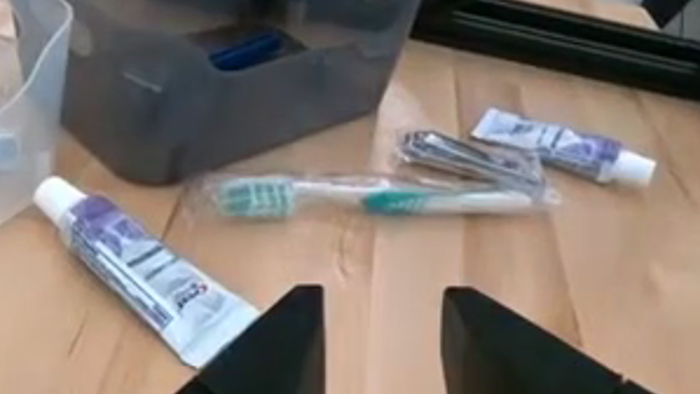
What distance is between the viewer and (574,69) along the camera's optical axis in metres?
0.553

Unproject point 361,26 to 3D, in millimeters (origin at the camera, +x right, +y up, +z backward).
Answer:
(7, 104, -464)

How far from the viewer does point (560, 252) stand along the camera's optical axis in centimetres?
37.5

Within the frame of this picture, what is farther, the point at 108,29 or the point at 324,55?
the point at 324,55

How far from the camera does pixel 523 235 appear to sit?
0.380 metres

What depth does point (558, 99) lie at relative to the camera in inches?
20.12

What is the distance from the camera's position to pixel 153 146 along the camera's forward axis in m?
0.333

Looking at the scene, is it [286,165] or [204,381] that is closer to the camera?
[204,381]

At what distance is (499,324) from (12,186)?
0.262 meters

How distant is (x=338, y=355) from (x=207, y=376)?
217mm

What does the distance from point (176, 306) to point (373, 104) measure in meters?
0.200

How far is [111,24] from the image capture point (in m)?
0.300

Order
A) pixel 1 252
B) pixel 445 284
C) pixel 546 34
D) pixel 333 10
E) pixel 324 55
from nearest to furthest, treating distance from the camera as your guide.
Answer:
pixel 1 252 → pixel 445 284 → pixel 324 55 → pixel 333 10 → pixel 546 34

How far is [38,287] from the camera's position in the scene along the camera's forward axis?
284 millimetres

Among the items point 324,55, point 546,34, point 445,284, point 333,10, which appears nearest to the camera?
point 445,284

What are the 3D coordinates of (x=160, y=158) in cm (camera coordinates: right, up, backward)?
(-8.5, 1.7, -33.7)

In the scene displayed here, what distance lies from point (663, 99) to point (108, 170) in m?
0.397

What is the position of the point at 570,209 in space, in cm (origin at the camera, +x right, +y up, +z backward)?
(11.6, -0.7, -40.7)

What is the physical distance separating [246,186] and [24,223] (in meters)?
0.098

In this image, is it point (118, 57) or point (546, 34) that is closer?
point (118, 57)

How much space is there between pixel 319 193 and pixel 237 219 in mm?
44

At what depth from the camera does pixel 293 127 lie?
0.394 m

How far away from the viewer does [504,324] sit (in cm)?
9.1
